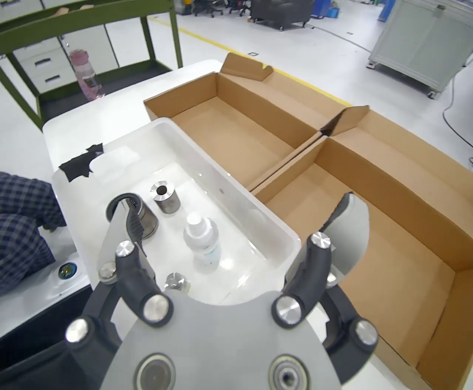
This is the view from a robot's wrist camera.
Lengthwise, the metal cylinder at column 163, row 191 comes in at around 59 mm.
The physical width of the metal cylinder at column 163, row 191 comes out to 33 mm.
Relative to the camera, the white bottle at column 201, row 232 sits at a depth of 180 mm.
